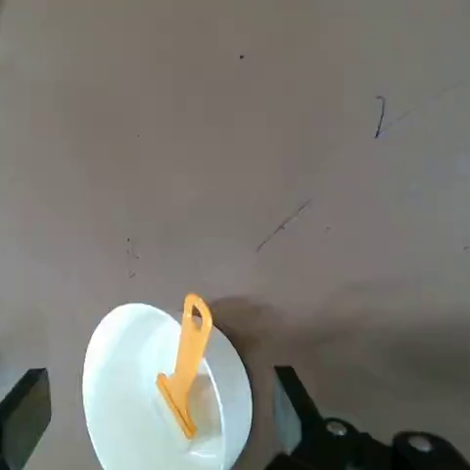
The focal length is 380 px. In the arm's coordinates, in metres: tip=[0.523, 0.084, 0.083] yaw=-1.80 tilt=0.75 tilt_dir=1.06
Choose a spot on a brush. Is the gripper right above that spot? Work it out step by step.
Brush: pixel (186, 362)
Going straight down, the gripper lands at: (269, 339)
Gap right in the image ~ -0.025 m
Gap up in the image ~ -0.009 m
Image right, in the arm's axes = (cos(yaw), sin(yaw)) = (cos(-1.80), sin(-1.80)) = (-0.227, -0.974)
Image up, in the arm's axes = (-sin(yaw), cos(yaw)) = (0.974, -0.227)
Move = gap right * image right + gap up * image up = -0.025 * (-0.227, -0.974) + (-0.009) * (0.974, -0.227) = (-0.003, 0.026) m
New position = tip + move = (0.523, 0.084) + (-0.003, 0.026) = (0.520, 0.110) m
Length of the move = sqrt((-0.003)**2 + 0.026**2) = 0.026 m
Lined up (within 0.02 m)? 0.026 >= 0.02, so no
